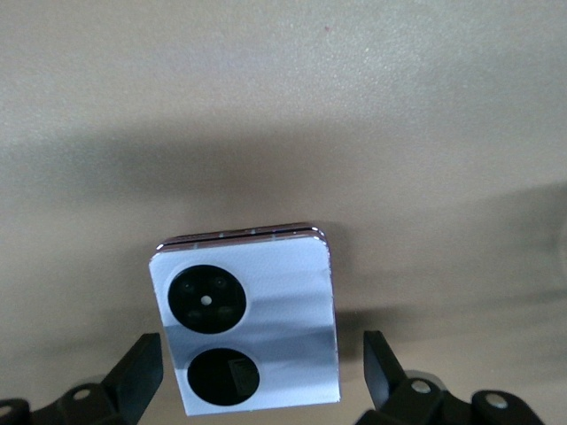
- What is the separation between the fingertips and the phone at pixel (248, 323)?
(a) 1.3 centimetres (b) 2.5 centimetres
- b
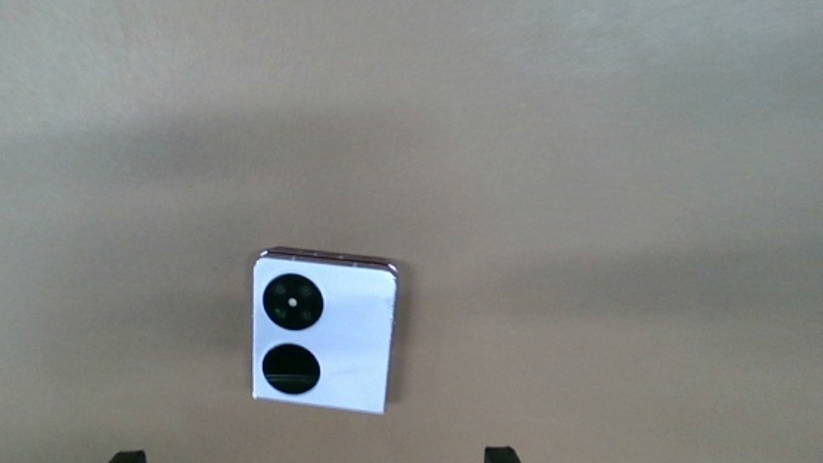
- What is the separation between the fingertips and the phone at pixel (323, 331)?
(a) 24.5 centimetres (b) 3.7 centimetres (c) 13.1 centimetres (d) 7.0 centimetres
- c
